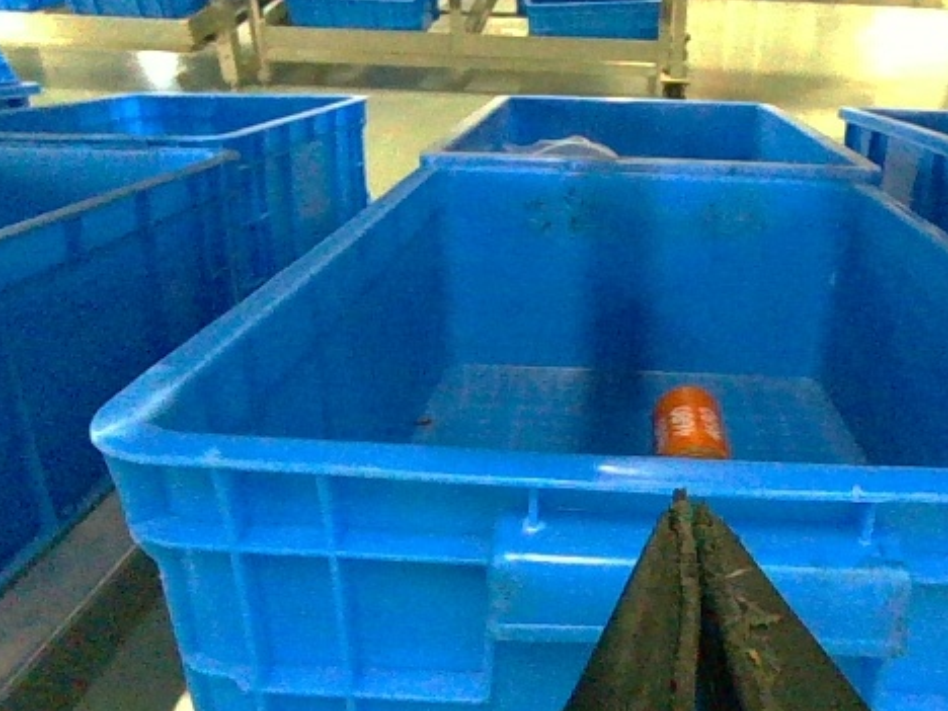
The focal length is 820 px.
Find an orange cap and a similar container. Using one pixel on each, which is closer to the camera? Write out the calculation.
Orange cap: at (685, 418), depth ≈ 42.3 cm
Similar container: at (393, 489), depth ≈ 20.1 cm
Depths: 20.1 < 42.3
Closer: similar container
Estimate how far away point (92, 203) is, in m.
0.452
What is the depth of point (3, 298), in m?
0.384
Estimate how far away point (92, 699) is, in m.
0.347
